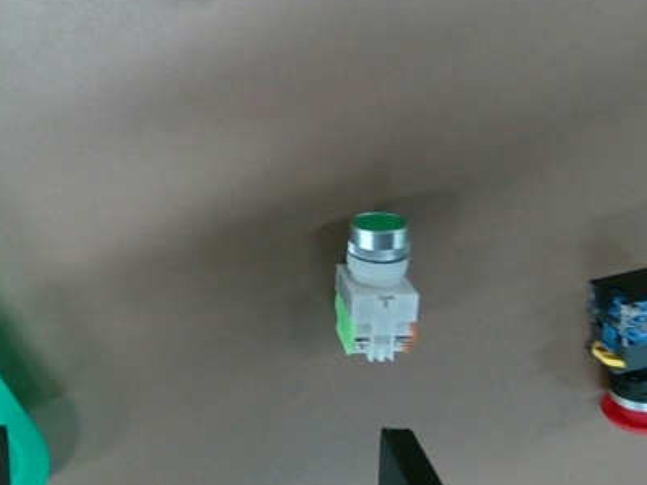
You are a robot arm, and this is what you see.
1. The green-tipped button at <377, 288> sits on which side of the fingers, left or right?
right
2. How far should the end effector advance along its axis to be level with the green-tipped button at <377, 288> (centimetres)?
about 12.2 centimetres
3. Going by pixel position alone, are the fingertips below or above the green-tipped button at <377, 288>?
below
